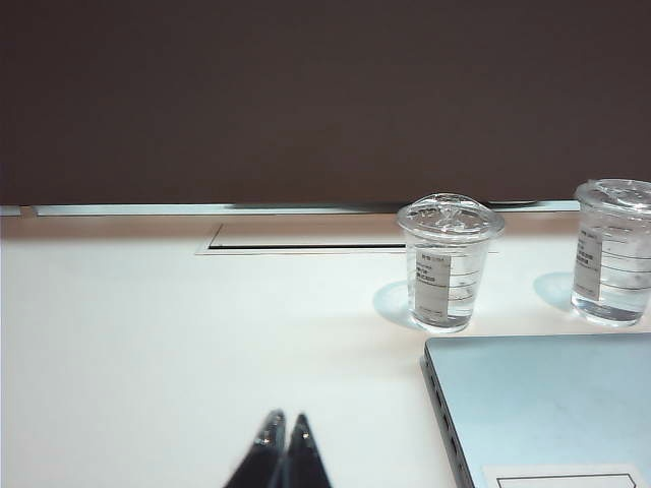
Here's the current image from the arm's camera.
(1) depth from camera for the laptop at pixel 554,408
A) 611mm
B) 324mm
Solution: B) 324mm
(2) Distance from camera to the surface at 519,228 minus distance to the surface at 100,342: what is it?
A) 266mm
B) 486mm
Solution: A) 266mm
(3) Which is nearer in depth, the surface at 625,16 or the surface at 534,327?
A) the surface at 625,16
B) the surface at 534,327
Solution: B) the surface at 534,327
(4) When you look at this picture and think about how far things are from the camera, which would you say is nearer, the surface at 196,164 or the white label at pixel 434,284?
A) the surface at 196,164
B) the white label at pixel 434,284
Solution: B) the white label at pixel 434,284
